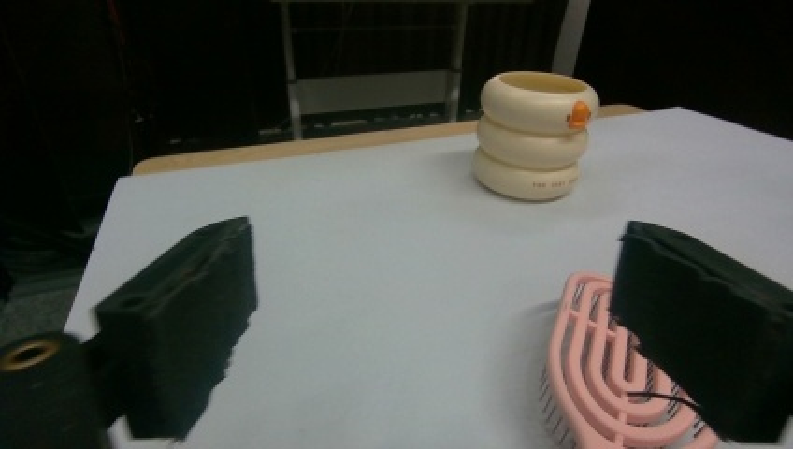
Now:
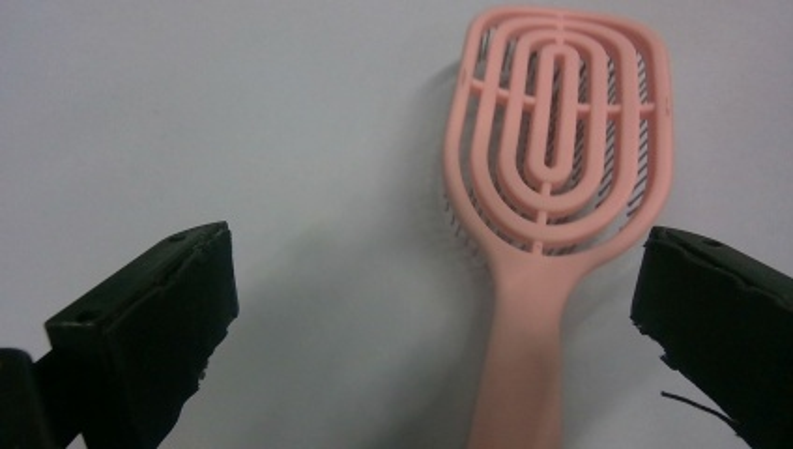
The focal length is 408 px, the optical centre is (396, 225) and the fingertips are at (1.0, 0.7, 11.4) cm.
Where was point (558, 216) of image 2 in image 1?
[635, 421]
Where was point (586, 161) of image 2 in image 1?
[656, 386]
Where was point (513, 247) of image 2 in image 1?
[599, 435]
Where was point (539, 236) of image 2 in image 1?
[620, 431]
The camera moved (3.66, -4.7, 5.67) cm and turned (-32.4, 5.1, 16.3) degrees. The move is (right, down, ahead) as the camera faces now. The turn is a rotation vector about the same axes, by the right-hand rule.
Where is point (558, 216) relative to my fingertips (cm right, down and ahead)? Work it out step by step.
Match in image 1: (635, 421)
Lens distortion: small
With the camera's turn undone = (635, 421) rotated by (32.4, -5.1, -16.3) degrees = (587, 115)
Shift in y = 115 - 216 = -101 px
Pixels from centre = 115 - 225 = -110 px
Depth = (focal length * move down - pixels from centre * move ahead) / shift = (408 * (-4.7) - (-110) * 5.67) / (-101) = (-1917.6 - (-623.7)) / (-101) = -1293.9 / (-101) = 12.8 cm
Right of the camera = (x - centre x) * depth / focal length = (558 - 396) * 12.8 / 408 = 5.1 cm
Down from the camera = (y - centre y) * depth / focal length = (216 - 225) * 12.8 / 408 = -0.3 cm
Offset = (right, down, depth) - fingertips = (5.1, -0.3, 12.8) - (1.0, 0.7, 11.4) = (4.1, -1.0, 1.4) cm
Between the fingers? no
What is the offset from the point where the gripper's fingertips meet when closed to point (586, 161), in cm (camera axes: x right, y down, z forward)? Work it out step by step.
Match in image 1: (656, 386)
Lens distortion: small
With the camera's turn undone = (656, 386) rotated by (32.4, -5.1, -16.3) degrees = (606, 78)
Shift in y = 78 - 161 = -83 px
Pixels from centre = 78 - 225 = -147 px
Depth = (focal length * move down - pixels from centre * move ahead) / shift = (408 * (-4.7) - (-147) * 5.67) / (-83) = (-1917.6 - (-833.49)) / (-83) = -1084.11 / (-83) = 13.1 cm
Right of the camera = (x - centre x) * depth / focal length = (586 - 396) * 13.1 / 408 = 6.1 cm
Down from the camera = (y - centre y) * depth / focal length = (161 - 225) * 13.1 / 408 = -2.1 cm
Offset = (right, down, depth) - fingertips = (6.1, -2.1, 13.1) - (1.0, 0.7, 11.4) = (5.1, -2.8, 1.7) cm
Between the fingers? no
